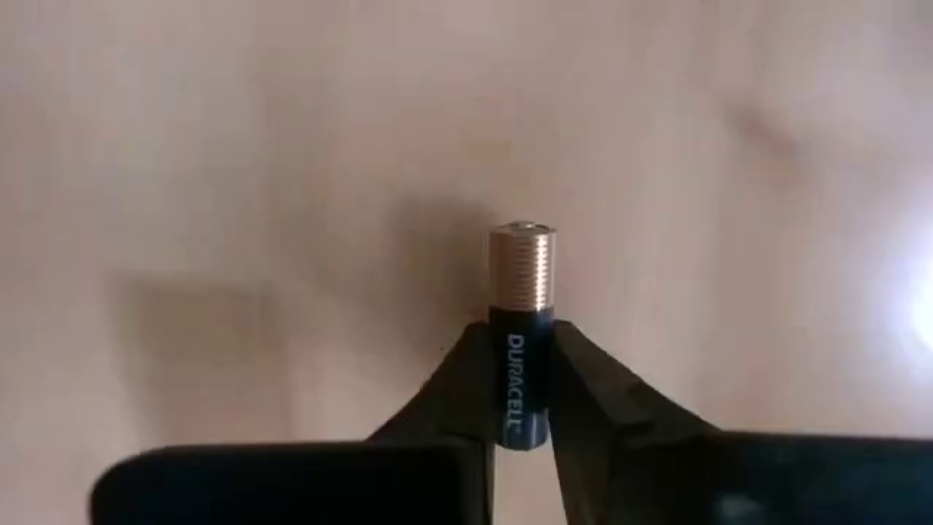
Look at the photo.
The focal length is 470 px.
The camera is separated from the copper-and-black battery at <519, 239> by 3 inches.
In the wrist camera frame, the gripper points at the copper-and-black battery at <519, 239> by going up.
